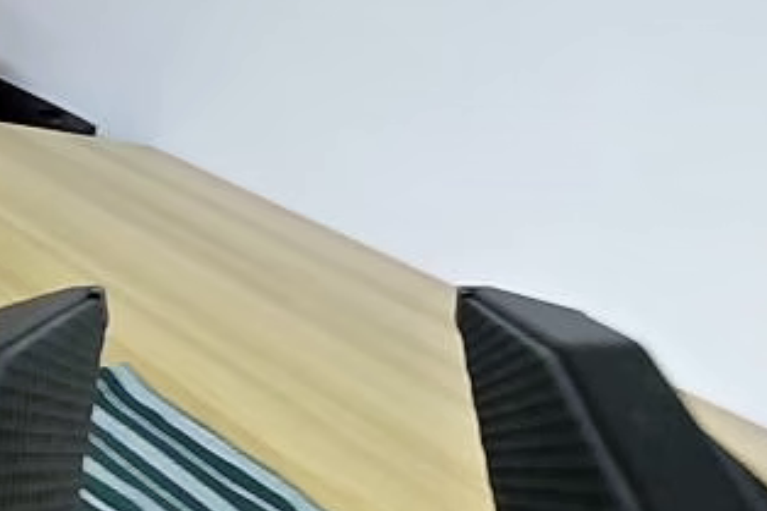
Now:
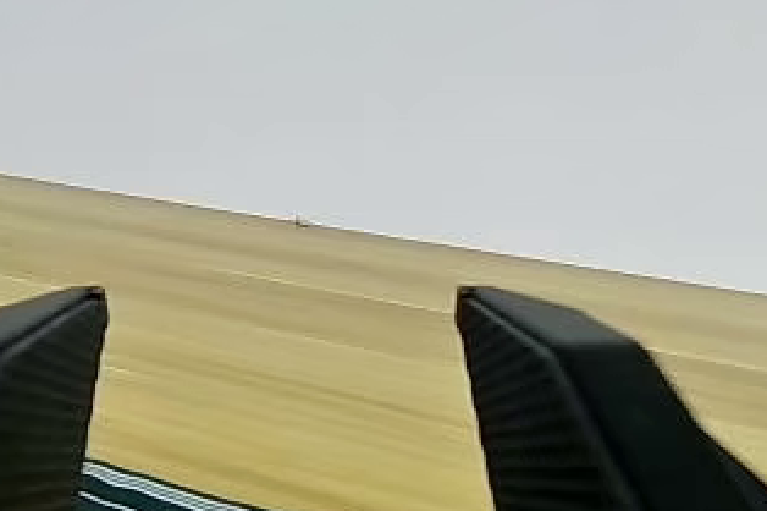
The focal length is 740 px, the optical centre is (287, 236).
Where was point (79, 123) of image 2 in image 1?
[355, 172]
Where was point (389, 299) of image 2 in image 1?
hidden
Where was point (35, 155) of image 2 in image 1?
[303, 191]
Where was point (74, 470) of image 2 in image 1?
on the gripper
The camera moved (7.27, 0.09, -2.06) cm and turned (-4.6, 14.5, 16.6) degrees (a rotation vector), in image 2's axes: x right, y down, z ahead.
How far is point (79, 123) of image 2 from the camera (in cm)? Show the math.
In image 1: (355, 172)
Lens distortion: small
Corrected for the turn = (355, 172) rotated by (4.6, -14.5, -16.6) degrees = (138, 121)
Parallax in x = 138 - 79 = 59 px
Pixels from centre = 138 - 287 = -149 px
Depth = (focal length * move right - pixels from centre * move ahead) / parallax = (740 * 7.27 - (-149) * (-2.06)) / 59 = (5379.8 - 306.94) / 59 = 5072.86 / 59 = 86.0 cm
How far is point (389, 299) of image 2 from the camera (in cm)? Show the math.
In image 1: hidden, so can't triangulate
Depth by eye: about 59.6 cm
